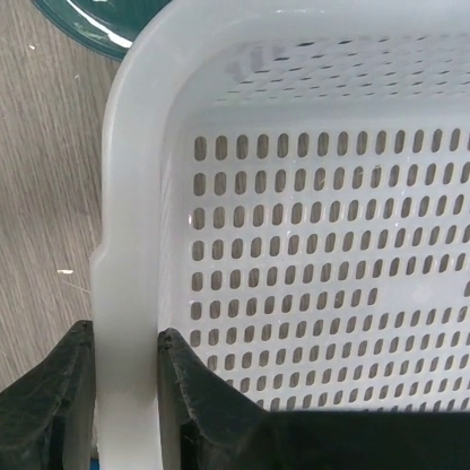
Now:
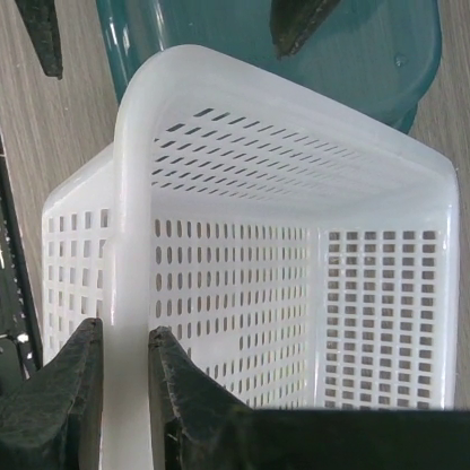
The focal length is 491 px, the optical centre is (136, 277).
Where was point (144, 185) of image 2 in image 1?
moved
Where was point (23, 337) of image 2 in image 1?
out of view
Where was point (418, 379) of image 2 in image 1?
out of view
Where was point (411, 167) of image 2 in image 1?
out of view
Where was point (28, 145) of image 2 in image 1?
out of view
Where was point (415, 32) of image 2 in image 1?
out of view
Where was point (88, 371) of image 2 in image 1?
on the gripper
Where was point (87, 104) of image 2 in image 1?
out of view
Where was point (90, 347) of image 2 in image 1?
on the gripper
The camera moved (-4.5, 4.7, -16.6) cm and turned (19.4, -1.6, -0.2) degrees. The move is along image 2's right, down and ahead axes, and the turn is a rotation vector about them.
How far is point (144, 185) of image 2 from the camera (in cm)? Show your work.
In image 1: it moved, so can't triangulate
Depth by eye ≈ 14.0 cm
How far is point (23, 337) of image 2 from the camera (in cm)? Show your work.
In image 1: out of view, so can't triangulate
Depth by eye ≈ 41.5 cm
